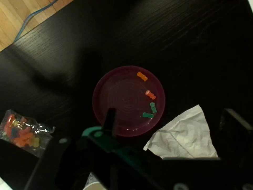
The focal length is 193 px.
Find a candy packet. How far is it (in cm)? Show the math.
Location: (23, 132)
Edges: (18, 147), (31, 118)
Size in pixels = sqrt((31 - 18)^2 + (147 - 118)^2) = 32 px
Physical size ≈ 8.5 cm
Distance = focal length * physical size / size in pixels = 193 * 8.5 / 32 = 51.3 cm
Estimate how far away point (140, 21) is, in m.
0.469
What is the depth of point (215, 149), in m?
0.558
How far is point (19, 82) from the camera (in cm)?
47.9
